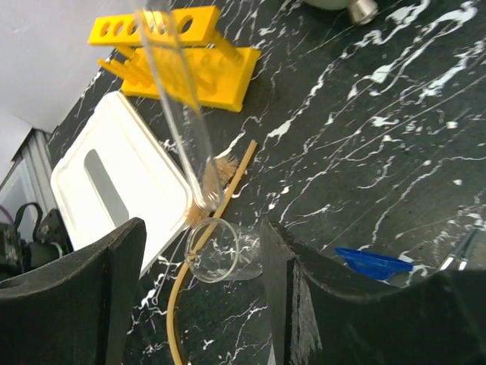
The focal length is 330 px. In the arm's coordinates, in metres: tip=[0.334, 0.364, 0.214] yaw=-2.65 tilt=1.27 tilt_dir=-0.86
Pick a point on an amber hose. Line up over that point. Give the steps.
Amber hose: at (247, 157)
Spot straight below the gripper: (330, 260)
Gap right in the picture ≈ -0.076 m
Gap up in the picture ≈ 0.119 m
Picture right, in the arm's axes = (cos(yaw), sin(yaw)) = (cos(-2.65), sin(-2.65)) = (-0.882, -0.472)
Picture up, in the arm's axes = (-sin(yaw), cos(yaw)) = (0.472, -0.882)
Move = gap right × picture right + gap up × picture up = -0.076 × (-0.882, -0.472) + 0.119 × (0.472, -0.882) = (0.123, -0.069) m
Goal = tip + move = (0.334, 0.364) + (0.123, -0.069) = (0.457, 0.295) m
Length of the move = √(0.123² + (-0.069)²) = 0.141 m
Already lined up (within 0.02 m)? 0.141 ≥ 0.02, so no
